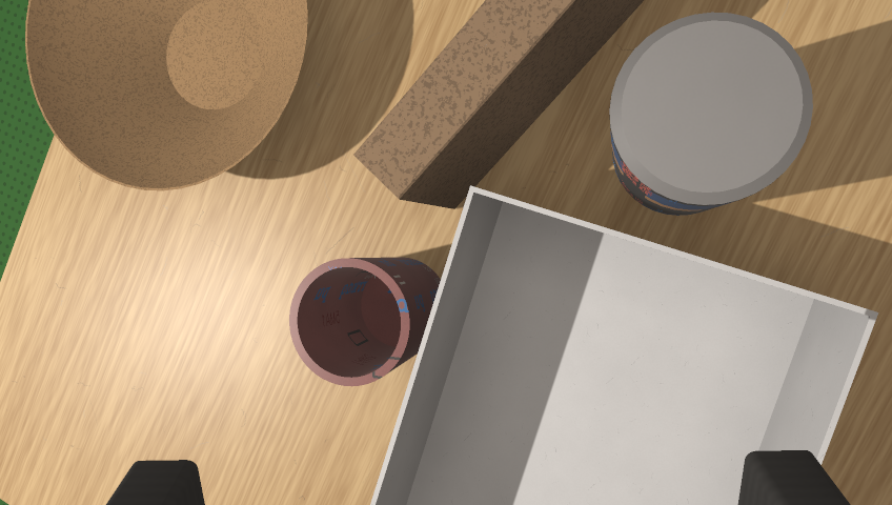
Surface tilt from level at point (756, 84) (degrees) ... 0
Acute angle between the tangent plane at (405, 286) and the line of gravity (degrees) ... 1
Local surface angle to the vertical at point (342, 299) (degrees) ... 1
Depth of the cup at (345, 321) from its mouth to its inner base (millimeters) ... 78
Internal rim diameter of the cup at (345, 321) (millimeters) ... 50
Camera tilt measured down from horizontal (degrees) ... 76
